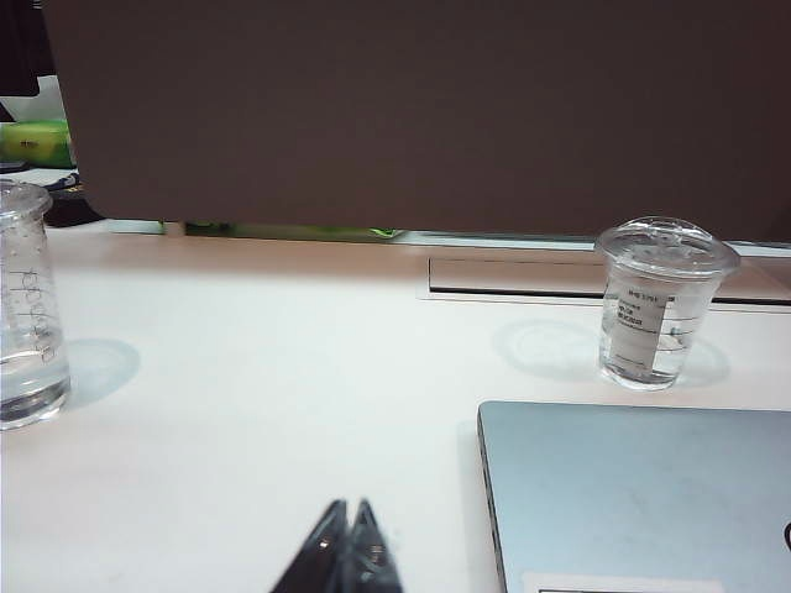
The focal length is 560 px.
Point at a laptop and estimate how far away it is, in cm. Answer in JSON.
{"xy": [643, 496], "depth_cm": 30.2}
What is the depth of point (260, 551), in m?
0.287
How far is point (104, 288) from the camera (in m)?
0.560
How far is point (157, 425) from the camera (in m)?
0.373
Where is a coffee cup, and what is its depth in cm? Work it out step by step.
Position in the image: (661, 303)
Endpoints: (603, 372), (685, 221)
Size in the image = √((685 − 603)² + (372 − 221)²) = 172 px
Real size ≈ 13.0 cm
Distance = focal length × real size ÷ size in the image = 560 × 13.0 ÷ 172 = 42.3 cm
